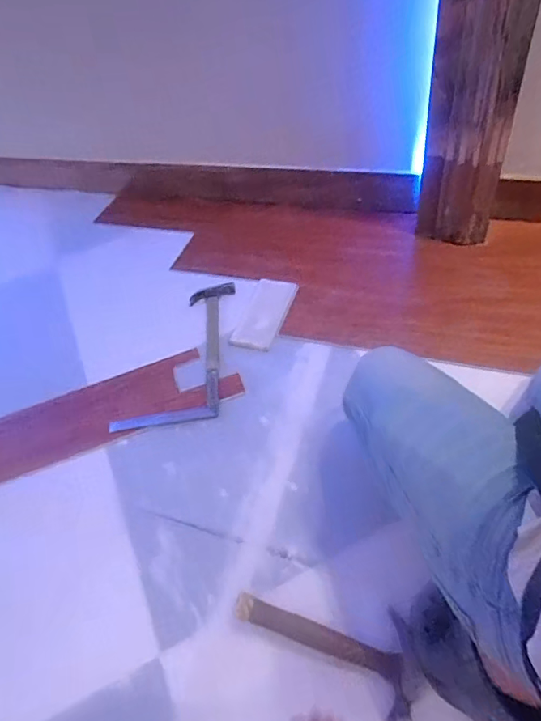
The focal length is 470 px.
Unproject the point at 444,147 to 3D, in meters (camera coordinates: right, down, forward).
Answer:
(0.381, -0.468, 1.027)

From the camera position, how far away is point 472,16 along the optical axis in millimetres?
821

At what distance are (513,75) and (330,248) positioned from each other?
541mm

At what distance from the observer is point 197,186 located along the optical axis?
142.0 centimetres

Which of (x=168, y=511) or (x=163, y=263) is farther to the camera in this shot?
(x=163, y=263)

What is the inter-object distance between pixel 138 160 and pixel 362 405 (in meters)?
1.18

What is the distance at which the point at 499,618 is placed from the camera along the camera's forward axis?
44.8 cm

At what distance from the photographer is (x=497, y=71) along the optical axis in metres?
0.90

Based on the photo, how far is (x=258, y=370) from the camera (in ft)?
3.51

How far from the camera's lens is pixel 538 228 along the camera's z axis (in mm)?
1188

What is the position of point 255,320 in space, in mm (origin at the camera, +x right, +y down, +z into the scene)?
(-37, -97, 1155)

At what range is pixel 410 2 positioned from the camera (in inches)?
41.11

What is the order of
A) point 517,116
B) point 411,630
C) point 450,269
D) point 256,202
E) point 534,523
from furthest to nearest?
1. point 256,202
2. point 450,269
3. point 517,116
4. point 411,630
5. point 534,523

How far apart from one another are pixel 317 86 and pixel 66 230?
0.90 metres

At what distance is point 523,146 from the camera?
1031 millimetres

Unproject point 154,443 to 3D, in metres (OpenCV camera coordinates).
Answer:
(-0.239, 0.171, 0.981)

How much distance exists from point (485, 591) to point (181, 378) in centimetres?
75.7

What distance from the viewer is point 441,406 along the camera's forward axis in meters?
0.60

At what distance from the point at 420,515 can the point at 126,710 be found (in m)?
0.54

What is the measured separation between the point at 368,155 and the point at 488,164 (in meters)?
0.30

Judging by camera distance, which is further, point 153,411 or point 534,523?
point 153,411

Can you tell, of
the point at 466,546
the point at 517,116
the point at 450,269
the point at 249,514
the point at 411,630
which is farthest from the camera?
the point at 450,269

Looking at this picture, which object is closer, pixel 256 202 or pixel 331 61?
pixel 331 61
